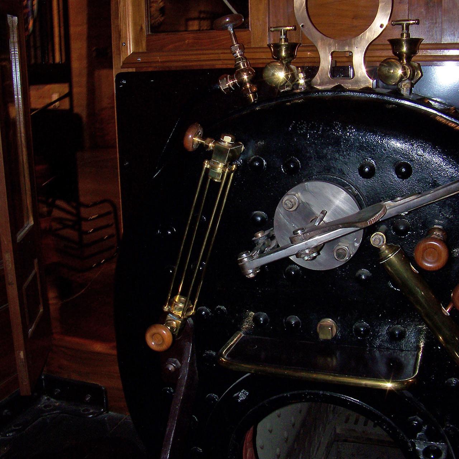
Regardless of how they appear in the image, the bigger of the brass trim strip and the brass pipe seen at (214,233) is the brass trim strip.
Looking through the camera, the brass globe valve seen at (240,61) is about 1.4m away.
